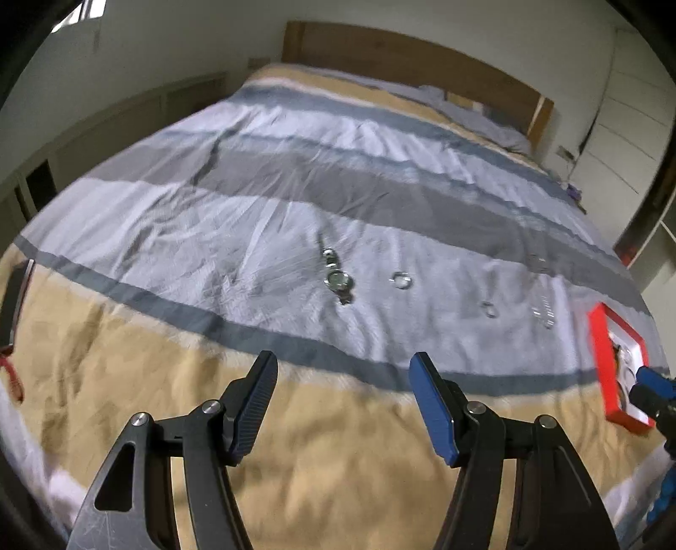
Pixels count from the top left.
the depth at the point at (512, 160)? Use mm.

936 mm.

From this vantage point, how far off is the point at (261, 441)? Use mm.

151 mm.

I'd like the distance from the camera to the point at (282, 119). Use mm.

591 mm.

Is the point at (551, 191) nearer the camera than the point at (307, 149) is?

No.

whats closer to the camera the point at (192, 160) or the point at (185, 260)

The point at (185, 260).

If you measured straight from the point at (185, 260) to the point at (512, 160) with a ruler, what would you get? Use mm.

1331 mm.

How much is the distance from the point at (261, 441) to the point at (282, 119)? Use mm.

725 mm.

